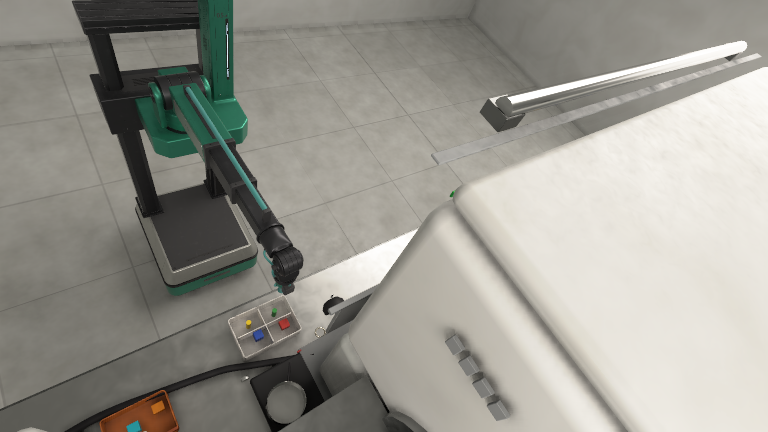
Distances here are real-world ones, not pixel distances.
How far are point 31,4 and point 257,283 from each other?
2401 mm

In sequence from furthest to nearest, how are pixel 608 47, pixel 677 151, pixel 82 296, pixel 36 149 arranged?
pixel 608 47 → pixel 36 149 → pixel 82 296 → pixel 677 151

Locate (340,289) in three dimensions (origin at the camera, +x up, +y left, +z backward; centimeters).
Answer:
(-28.1, 16.7, -147.8)

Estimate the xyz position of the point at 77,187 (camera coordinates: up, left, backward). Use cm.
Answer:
(16.6, 179.0, -225.4)

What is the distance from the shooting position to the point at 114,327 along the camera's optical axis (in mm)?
1922

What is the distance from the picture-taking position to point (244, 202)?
1098 millimetres

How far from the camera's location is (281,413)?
1.162m

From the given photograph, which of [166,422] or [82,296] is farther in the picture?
[82,296]

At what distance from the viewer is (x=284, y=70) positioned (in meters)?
3.382

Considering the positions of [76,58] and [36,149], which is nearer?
[36,149]

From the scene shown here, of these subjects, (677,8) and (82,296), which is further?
(677,8)

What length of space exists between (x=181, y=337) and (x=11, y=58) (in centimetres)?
273.8

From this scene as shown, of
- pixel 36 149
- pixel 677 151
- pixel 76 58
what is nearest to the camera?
pixel 677 151

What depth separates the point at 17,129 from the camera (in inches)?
92.07

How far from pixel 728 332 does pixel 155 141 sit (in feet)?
5.231

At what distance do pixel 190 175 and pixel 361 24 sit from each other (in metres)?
2.660

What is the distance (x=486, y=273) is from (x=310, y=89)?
3157mm

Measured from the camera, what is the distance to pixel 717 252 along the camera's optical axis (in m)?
0.613

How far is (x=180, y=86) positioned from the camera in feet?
4.237

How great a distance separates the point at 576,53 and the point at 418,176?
2464mm

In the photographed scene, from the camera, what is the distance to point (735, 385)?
470mm

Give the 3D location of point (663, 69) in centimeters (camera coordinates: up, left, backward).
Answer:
(34.0, -64.9, -89.6)

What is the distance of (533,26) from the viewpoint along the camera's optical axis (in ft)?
14.448
